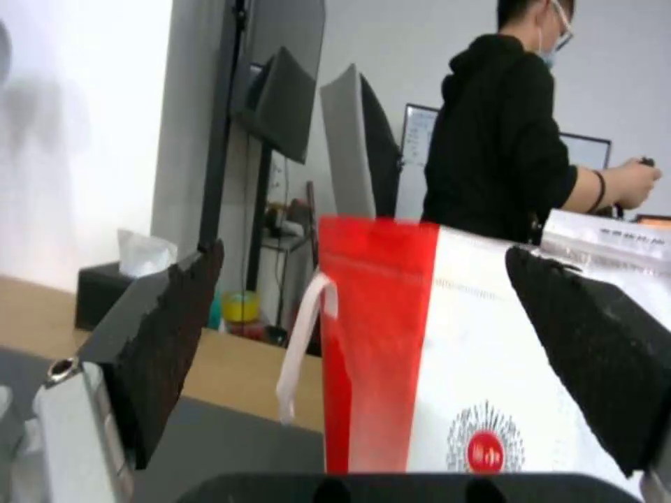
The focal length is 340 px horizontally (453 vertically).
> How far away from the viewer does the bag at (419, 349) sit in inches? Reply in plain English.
About 8.3 inches from the camera.
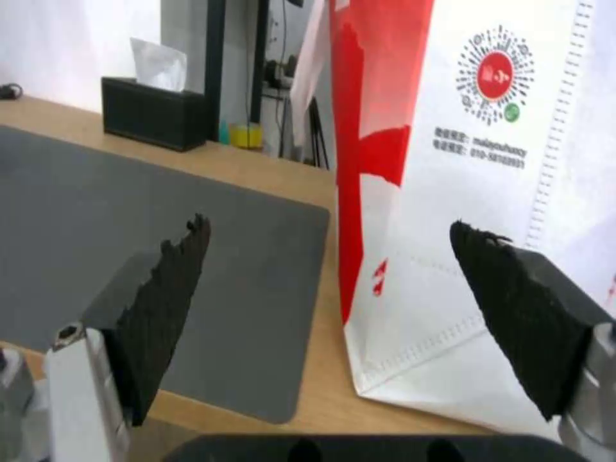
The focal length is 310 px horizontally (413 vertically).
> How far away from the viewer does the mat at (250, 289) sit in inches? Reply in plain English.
About 13.5 inches from the camera.
